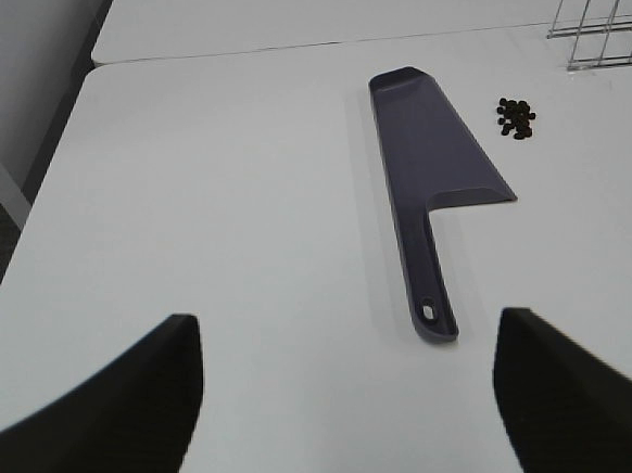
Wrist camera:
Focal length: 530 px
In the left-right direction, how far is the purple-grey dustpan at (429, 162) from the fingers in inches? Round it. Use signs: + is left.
-3

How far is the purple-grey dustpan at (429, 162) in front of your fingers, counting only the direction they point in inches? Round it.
16

